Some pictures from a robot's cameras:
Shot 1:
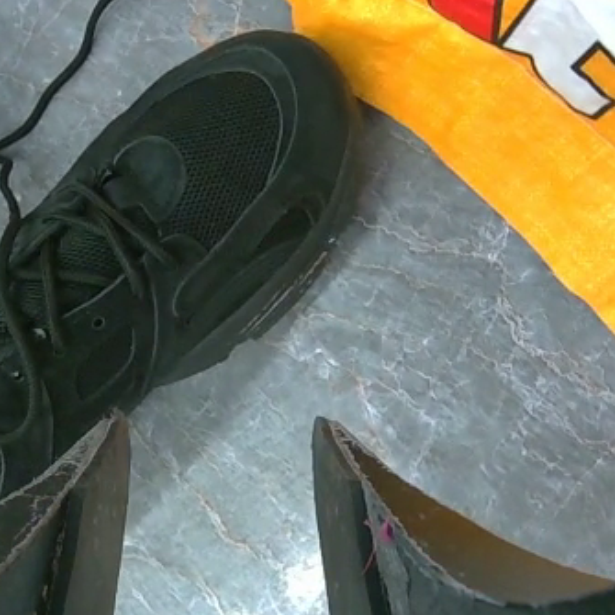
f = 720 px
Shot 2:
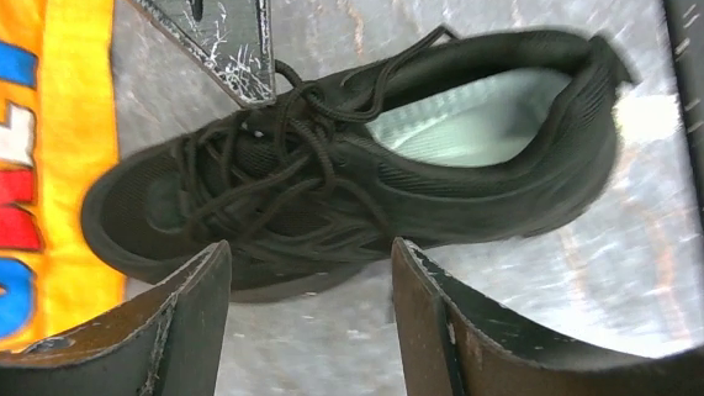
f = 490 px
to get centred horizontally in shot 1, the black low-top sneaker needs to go right.
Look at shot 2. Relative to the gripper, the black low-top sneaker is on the right.
